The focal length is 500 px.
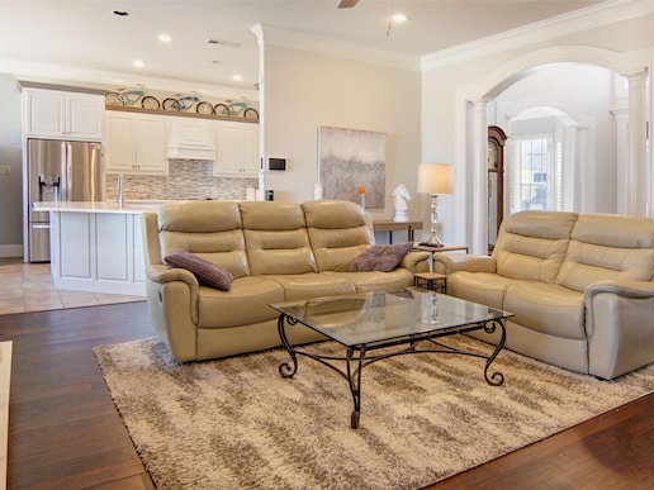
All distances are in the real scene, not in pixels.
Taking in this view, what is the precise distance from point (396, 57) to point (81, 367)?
16.1 feet

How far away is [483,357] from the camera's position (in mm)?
3040

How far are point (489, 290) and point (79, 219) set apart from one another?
4.31m

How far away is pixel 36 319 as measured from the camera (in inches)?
170

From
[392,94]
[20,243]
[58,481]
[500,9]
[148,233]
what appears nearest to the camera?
[58,481]

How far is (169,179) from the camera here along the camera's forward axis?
8448 millimetres

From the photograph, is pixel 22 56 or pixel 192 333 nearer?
pixel 192 333

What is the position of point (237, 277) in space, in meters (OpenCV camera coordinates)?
(-0.67, 0.25, 3.78)

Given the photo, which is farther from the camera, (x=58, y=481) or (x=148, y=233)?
(x=148, y=233)

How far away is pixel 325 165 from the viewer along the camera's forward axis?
18.8ft

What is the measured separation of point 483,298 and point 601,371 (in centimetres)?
90

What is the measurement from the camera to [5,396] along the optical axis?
237 cm

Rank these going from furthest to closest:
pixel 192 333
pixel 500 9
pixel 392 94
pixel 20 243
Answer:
pixel 20 243, pixel 392 94, pixel 500 9, pixel 192 333

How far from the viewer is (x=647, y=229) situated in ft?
10.8

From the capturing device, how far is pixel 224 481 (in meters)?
1.90

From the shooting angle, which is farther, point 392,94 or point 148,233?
point 392,94

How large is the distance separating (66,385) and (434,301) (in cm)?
222

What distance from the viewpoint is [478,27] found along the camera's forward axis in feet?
16.8

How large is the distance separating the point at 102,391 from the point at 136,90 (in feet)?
21.0

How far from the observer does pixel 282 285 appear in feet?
11.5

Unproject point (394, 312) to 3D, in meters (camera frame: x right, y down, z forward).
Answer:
(0.39, 0.39, 2.91)

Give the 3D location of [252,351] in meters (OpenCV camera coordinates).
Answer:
(-0.50, 0.72, 3.38)

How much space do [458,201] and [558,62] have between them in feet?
6.02
